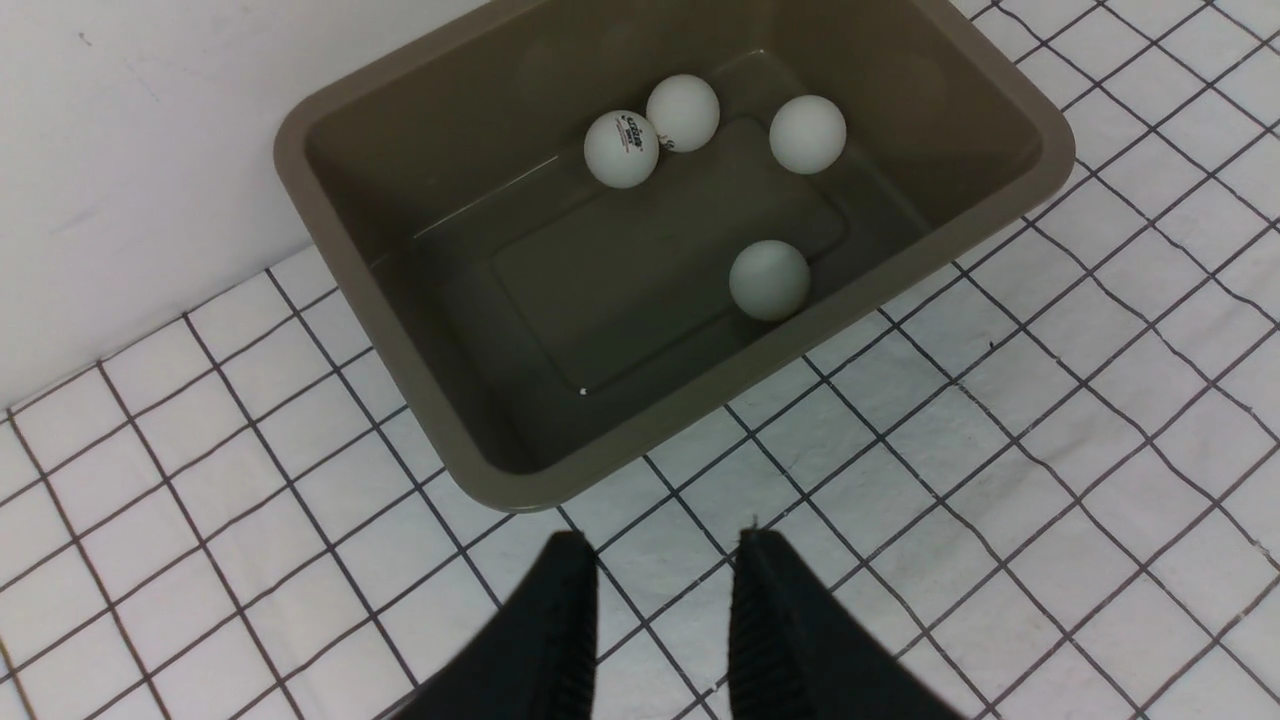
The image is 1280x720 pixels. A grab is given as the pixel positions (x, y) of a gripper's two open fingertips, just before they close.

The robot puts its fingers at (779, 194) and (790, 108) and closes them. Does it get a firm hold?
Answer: Yes

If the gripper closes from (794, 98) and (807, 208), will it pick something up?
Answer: Yes

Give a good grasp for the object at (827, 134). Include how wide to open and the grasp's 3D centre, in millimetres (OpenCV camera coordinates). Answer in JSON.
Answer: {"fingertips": [[784, 98], [804, 210]], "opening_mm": 74, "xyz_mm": [82, -120, 493]}

